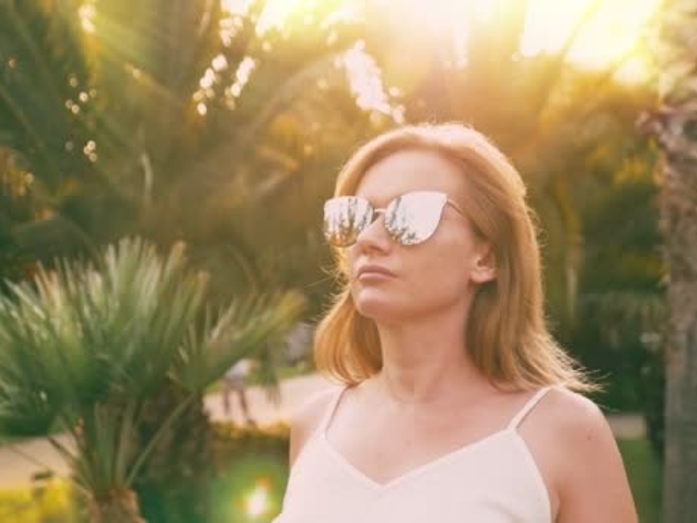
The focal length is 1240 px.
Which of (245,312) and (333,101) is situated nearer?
(245,312)

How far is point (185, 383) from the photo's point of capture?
6.36 m

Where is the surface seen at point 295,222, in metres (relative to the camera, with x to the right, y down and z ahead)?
(-0.47, -0.34, 10.98)

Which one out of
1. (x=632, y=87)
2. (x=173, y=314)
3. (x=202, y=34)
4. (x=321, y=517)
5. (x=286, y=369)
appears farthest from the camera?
(x=286, y=369)

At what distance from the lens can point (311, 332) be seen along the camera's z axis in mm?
13924

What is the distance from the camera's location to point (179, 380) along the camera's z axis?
6.37 metres

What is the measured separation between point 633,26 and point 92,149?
528 centimetres

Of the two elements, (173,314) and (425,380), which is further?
(173,314)

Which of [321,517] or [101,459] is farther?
[101,459]

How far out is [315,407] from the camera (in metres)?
2.28

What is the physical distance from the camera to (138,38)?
983 centimetres

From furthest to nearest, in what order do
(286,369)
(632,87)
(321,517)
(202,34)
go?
(286,369) > (632,87) > (202,34) > (321,517)

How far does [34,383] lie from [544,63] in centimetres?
647

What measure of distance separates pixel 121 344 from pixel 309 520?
3.99 metres

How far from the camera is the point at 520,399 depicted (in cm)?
200

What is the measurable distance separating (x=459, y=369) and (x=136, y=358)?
4009mm

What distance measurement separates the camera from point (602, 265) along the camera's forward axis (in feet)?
43.6

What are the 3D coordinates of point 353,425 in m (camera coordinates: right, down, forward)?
(0.01, 0.28, 2.13)

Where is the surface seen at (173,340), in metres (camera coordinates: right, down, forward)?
(-0.85, 0.38, 6.04)

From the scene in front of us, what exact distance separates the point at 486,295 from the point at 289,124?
31.0ft

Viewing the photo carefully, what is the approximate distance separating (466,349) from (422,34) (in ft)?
29.3

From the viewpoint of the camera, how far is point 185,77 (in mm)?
10099

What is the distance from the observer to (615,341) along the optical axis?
14777 mm
